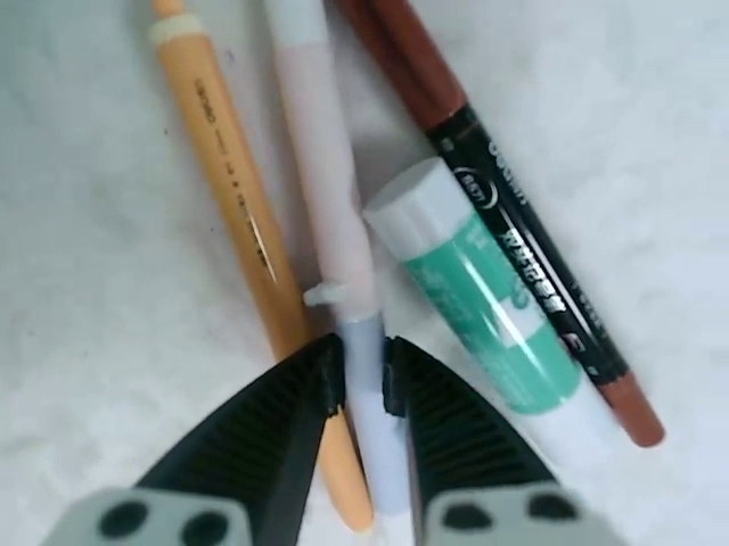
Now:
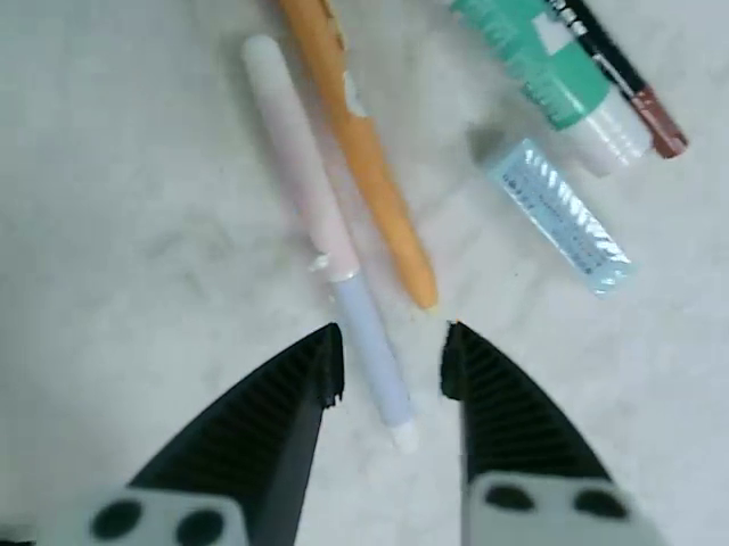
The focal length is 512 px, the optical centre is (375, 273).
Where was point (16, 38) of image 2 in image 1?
out of view
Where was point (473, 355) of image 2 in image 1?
on the gripper
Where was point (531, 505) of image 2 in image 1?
on the gripper
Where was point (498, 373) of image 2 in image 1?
on the gripper
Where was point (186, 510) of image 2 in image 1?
on the gripper
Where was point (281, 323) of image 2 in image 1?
hidden
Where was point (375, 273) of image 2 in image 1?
hidden
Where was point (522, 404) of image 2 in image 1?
on the gripper
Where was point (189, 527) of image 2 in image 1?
on the gripper
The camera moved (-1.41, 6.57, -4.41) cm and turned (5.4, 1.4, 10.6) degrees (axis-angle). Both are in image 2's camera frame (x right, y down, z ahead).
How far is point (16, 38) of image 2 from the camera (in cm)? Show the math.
In image 1: out of view, so can't triangulate
Depth by eye: about 14.5 cm
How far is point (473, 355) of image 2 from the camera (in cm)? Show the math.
In image 1: it moves with the camera, so can't triangulate
Depth by eye: about 12.5 cm
